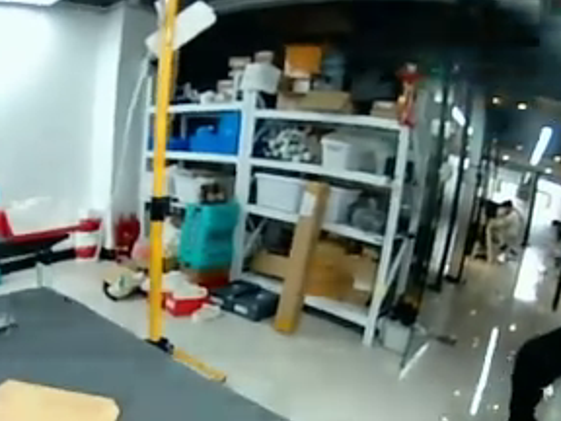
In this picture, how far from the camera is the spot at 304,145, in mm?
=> 2838 mm.
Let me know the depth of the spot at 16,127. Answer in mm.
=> 2860 mm.
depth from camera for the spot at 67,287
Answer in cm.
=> 283.7 cm.
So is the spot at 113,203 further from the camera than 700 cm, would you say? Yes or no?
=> No.
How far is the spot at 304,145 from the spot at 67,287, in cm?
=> 208.5 cm.
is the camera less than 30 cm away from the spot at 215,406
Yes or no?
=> No.
